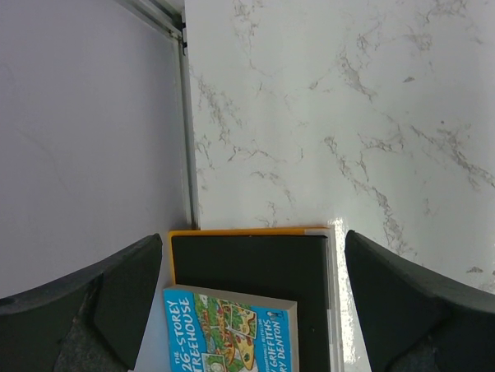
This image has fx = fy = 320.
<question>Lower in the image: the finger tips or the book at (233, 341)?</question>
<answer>The book at (233, 341) is lower in the image.</answer>
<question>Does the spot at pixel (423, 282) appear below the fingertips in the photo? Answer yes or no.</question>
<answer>Yes.</answer>
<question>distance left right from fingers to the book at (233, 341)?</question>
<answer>Laterally, the book at (233, 341) lies away from the gripper tips by 2.8 cm to the left.</answer>
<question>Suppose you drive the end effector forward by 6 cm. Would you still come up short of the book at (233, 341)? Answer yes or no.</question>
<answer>no</answer>
